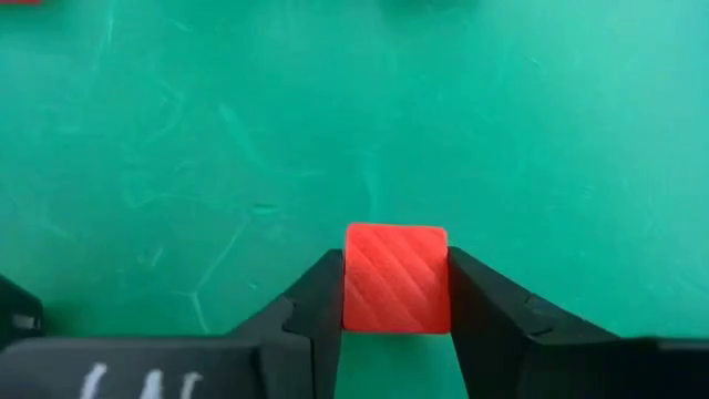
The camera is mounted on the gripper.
(1) how far away is the green table seen at x=166, y=132 from the camera in this shot
Measure in m. Digits only.
Solution: 0.131
(2) Check: point x=449, y=81 nearer than 0.07 m to camera? (Y/N)
Solution: N
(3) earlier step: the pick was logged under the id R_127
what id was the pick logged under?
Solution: R_127
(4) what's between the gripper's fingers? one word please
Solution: block
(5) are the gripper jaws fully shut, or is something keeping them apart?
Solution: partly open, around an object
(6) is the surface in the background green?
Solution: yes, it's green
(7) what is distance between point x=449, y=81 and the green table seen at x=166, y=132
Measure in m. Digits only.
Solution: 0.114
